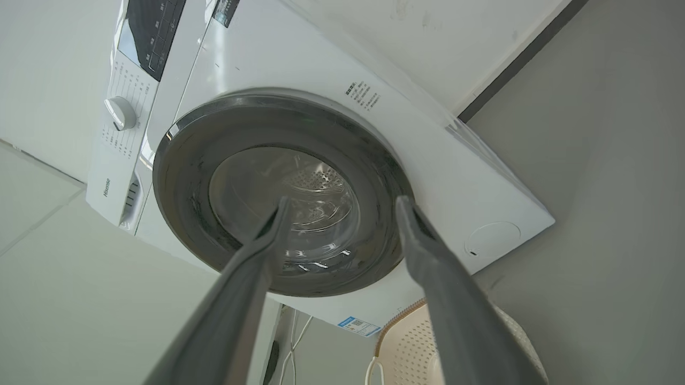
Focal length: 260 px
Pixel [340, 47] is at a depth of 14.3 inches.
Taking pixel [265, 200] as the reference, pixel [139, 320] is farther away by 19.0 inches.
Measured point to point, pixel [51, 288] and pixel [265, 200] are 41.3 inches apart.
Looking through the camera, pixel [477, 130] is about 37.0 inches away.
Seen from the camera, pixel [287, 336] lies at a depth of 56.2 inches.
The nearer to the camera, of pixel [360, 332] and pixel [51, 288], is pixel [360, 332].
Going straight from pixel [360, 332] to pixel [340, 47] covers 30.7 inches.
